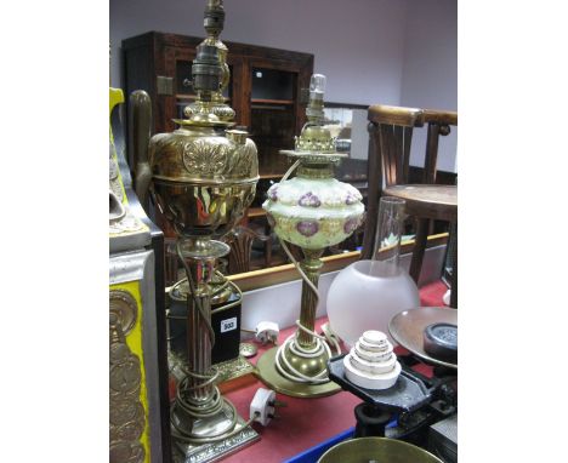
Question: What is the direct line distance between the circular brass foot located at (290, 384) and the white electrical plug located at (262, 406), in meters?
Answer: That's roughly 0.126 meters.

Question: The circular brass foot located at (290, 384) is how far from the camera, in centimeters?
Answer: 137.5 centimeters from the camera.

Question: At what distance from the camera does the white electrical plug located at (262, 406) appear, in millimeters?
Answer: Roughly 1259 millimeters.

